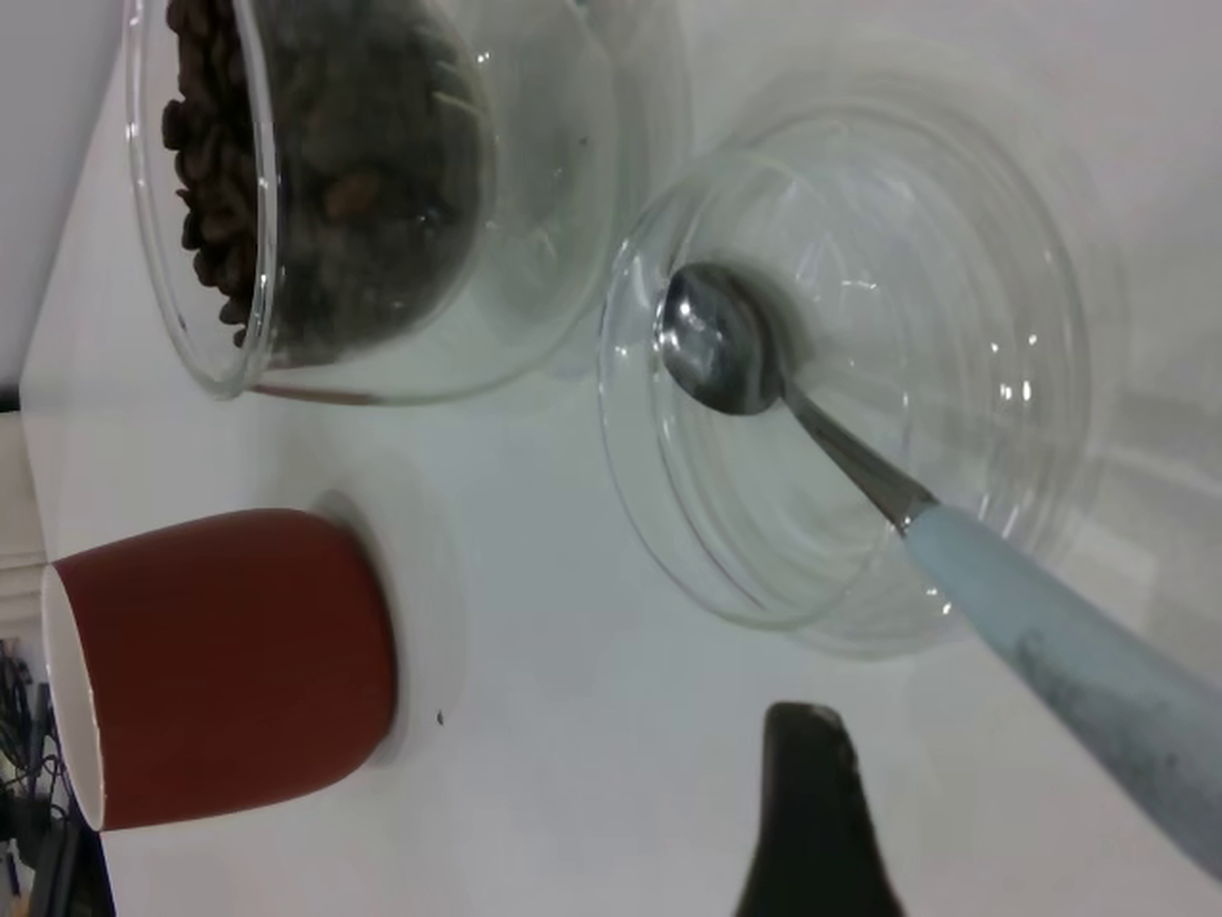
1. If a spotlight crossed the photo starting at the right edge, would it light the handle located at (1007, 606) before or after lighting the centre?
before
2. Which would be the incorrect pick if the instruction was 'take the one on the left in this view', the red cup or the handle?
the handle
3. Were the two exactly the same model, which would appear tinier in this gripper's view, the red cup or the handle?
the red cup
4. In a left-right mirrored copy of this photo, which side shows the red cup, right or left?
right
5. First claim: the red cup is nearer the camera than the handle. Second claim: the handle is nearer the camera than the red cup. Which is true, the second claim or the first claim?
the second claim
